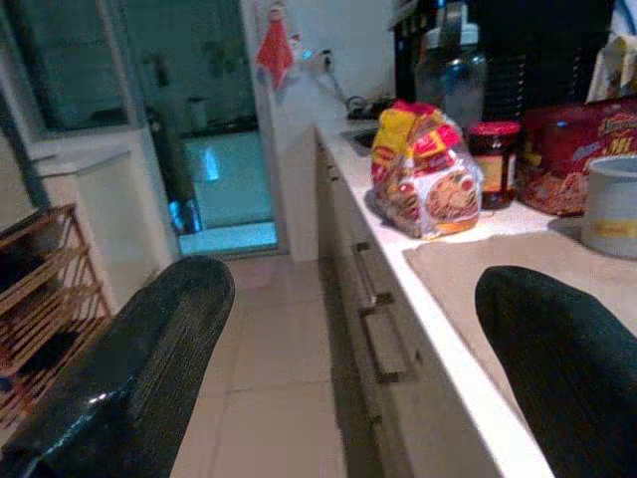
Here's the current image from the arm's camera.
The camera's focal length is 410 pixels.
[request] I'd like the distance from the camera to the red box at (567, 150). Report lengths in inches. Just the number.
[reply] 18.6
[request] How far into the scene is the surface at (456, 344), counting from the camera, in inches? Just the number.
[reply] 11.8
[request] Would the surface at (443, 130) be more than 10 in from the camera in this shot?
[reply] yes
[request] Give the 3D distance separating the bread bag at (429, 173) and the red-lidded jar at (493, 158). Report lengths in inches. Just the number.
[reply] 4.3
